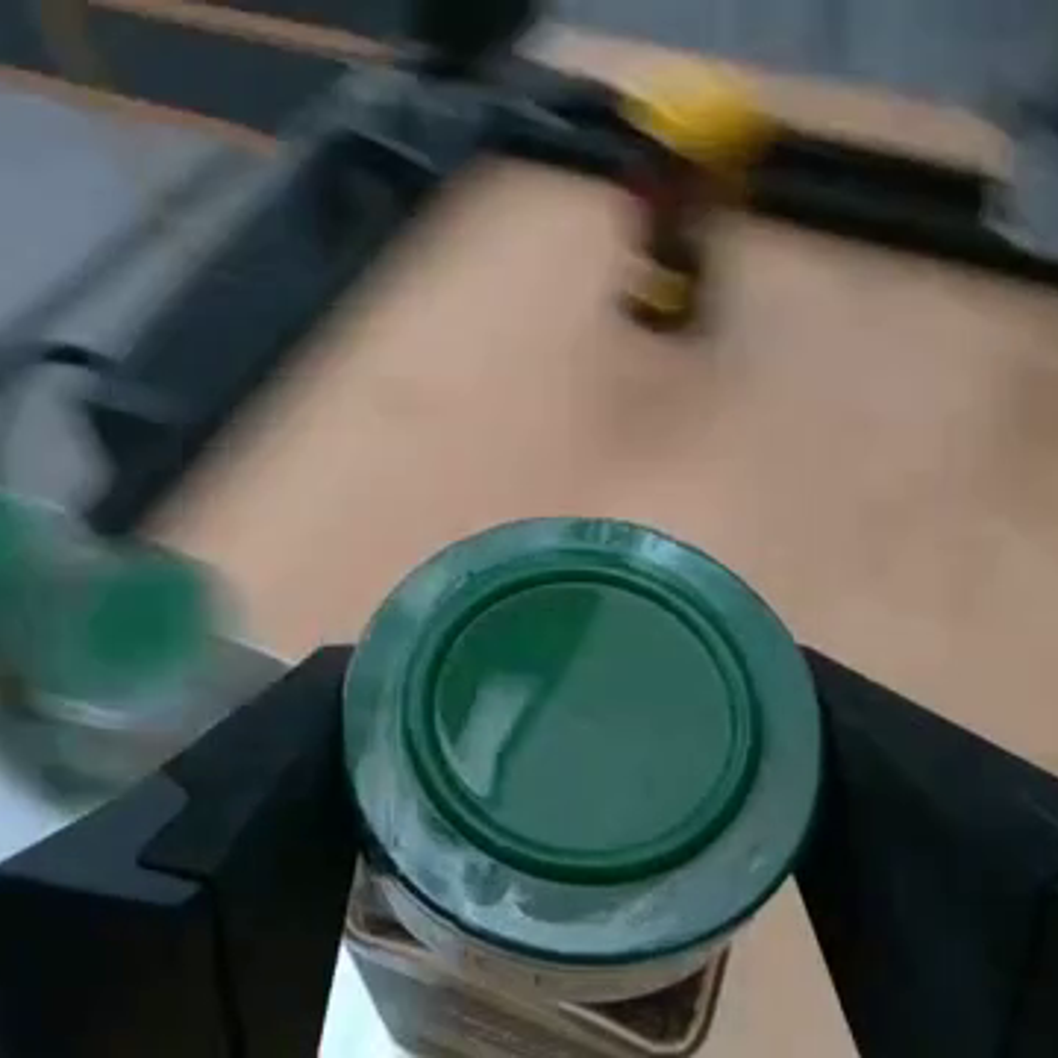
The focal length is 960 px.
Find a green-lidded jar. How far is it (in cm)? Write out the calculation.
Location: (586, 739)
Edges: (348, 761), (818, 761)
Apparent size = 818 - 348 = 470 px
Real size ~ 4.0 cm
Depth = focal length * real size / apparent size = 960 * 4.0 / 470 = 8.2 cm
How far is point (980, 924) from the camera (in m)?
0.066
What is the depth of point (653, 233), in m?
0.426
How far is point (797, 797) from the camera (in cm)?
7.9
